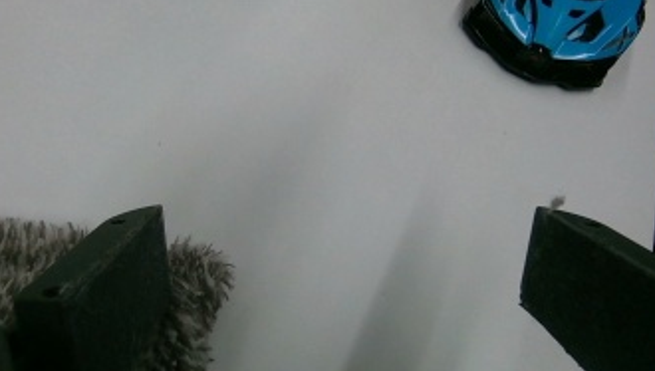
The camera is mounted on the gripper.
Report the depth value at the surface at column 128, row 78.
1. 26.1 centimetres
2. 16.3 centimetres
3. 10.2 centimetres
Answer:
2. 16.3 centimetres
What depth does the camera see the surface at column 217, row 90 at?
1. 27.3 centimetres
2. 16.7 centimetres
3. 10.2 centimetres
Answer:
2. 16.7 centimetres
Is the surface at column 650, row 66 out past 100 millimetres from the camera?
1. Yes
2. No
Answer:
1. Yes
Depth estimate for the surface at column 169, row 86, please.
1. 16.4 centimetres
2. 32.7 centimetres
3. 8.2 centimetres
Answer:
1. 16.4 centimetres
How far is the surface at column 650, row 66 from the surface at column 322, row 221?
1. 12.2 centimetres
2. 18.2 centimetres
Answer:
2. 18.2 centimetres
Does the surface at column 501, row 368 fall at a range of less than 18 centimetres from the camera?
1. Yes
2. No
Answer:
1. Yes
